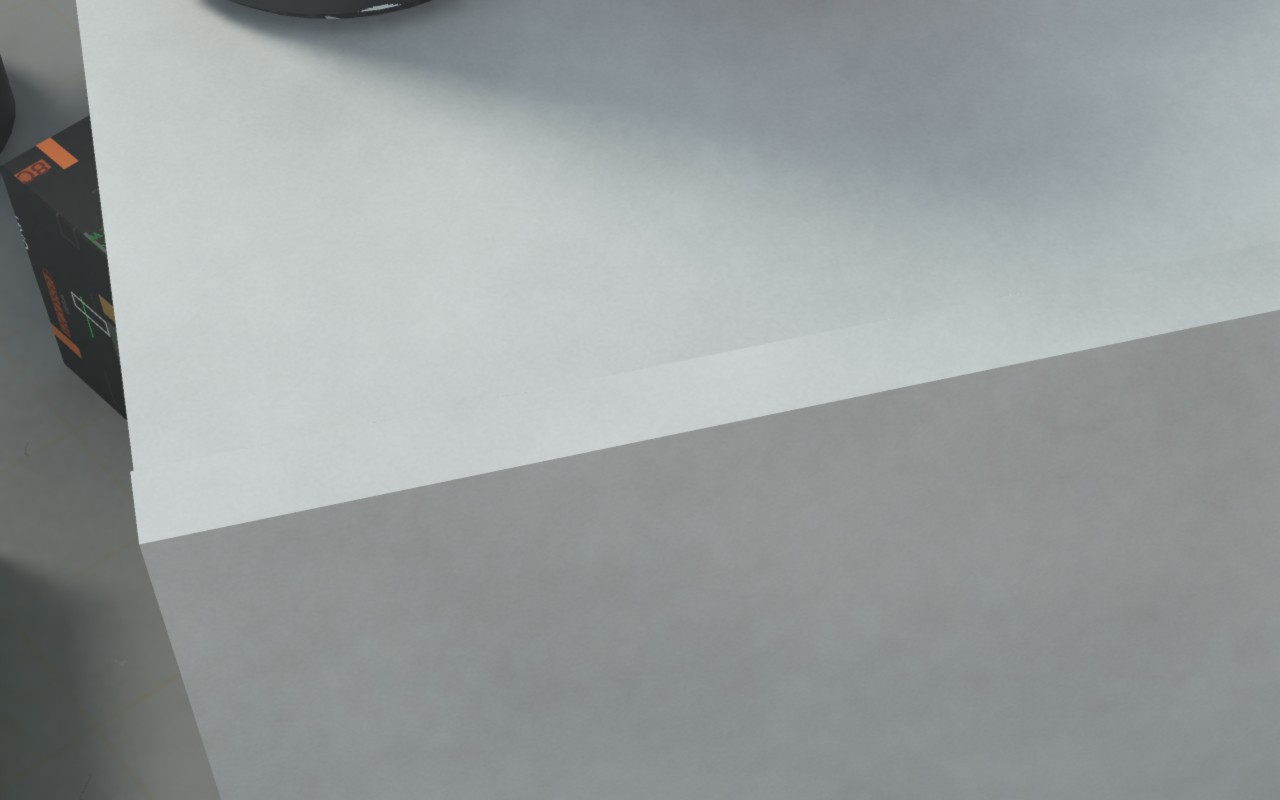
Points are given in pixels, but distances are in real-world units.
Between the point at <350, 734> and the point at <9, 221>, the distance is 47 centimeters.
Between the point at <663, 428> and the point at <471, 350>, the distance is 4 centimeters.
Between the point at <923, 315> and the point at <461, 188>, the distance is 9 centimeters.
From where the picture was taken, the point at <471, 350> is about 37 centimeters away.
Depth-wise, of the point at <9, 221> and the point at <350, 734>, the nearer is the point at <350, 734>.
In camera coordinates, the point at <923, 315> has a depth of 37 centimeters.
